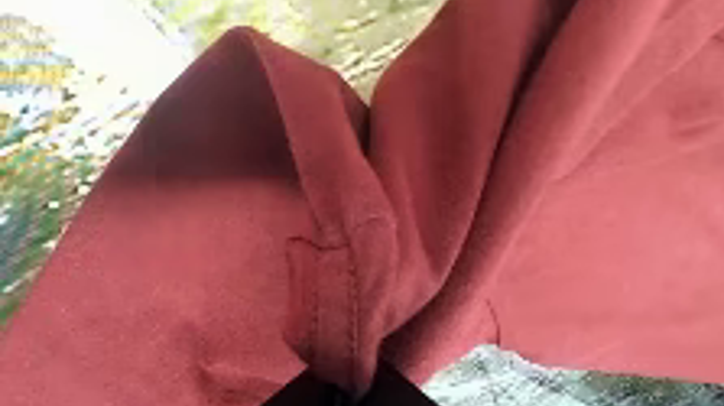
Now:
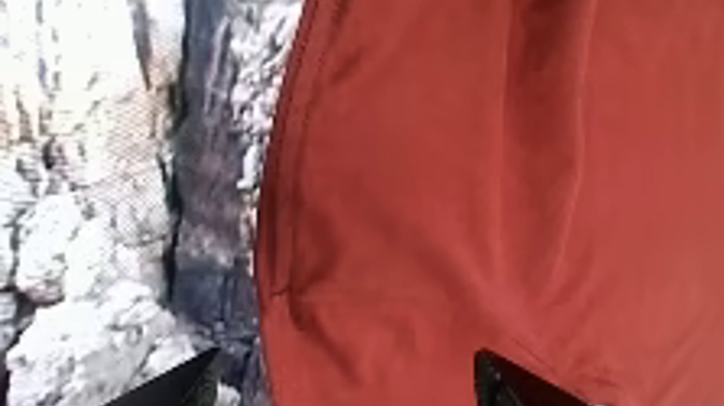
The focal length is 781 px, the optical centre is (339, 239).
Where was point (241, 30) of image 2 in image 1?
out of view
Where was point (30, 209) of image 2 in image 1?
out of view
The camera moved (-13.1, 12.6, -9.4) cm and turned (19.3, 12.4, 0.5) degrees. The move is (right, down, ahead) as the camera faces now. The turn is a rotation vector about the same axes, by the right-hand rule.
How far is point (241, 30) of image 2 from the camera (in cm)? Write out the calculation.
In image 1: out of view, so can't triangulate
Depth ≈ 24.3 cm
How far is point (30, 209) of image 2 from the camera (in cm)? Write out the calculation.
In image 1: out of view, so can't triangulate
Depth ≈ 22.3 cm
